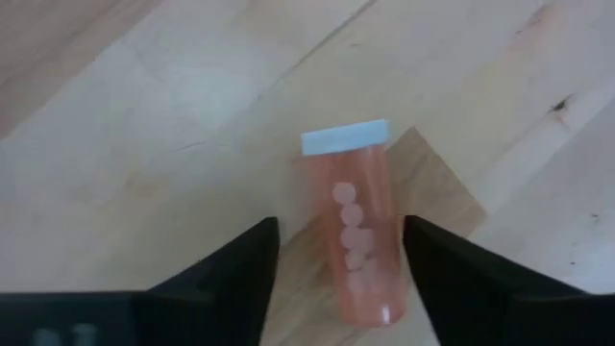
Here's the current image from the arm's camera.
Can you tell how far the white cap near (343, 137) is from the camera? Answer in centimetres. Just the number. 9.6
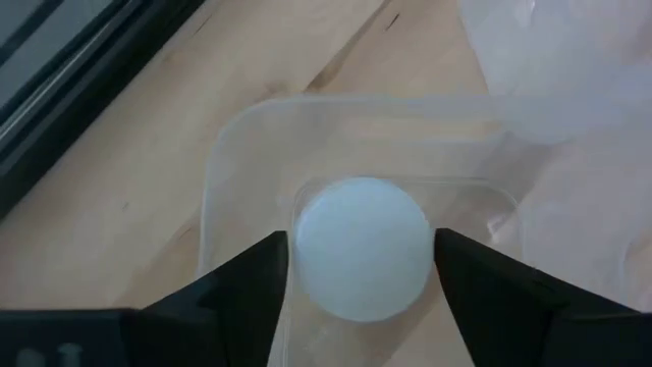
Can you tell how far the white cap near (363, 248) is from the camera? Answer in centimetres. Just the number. 10.3
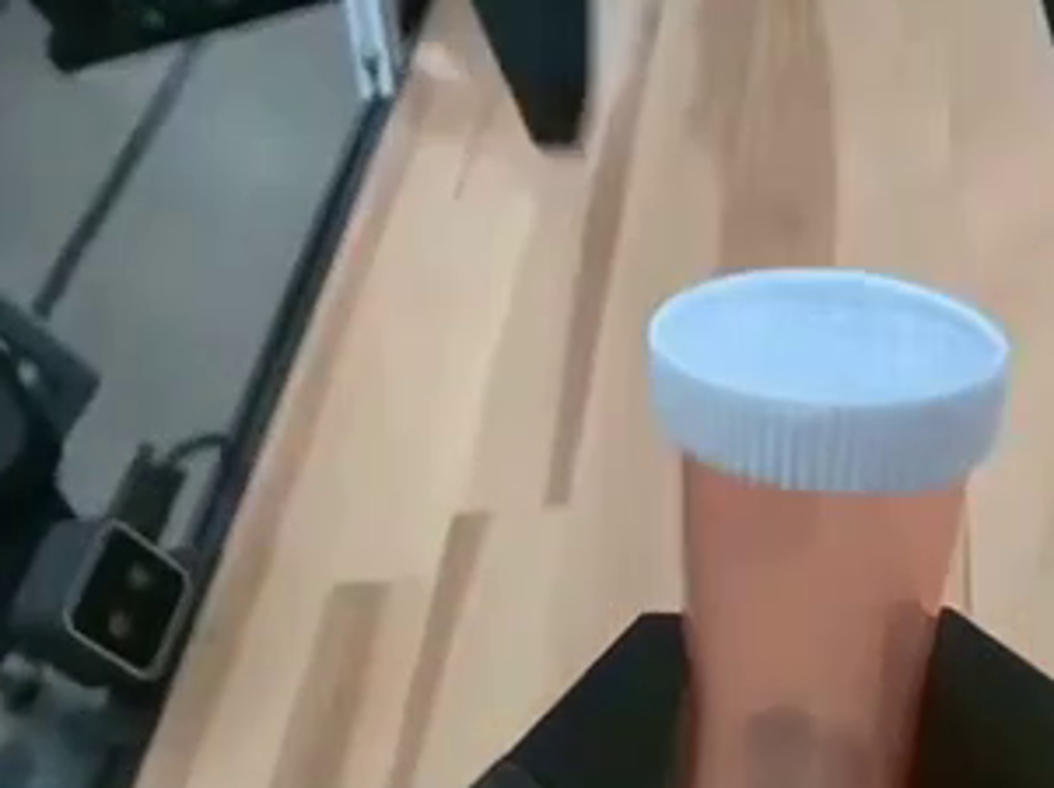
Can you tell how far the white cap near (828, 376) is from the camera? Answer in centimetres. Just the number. 7.4
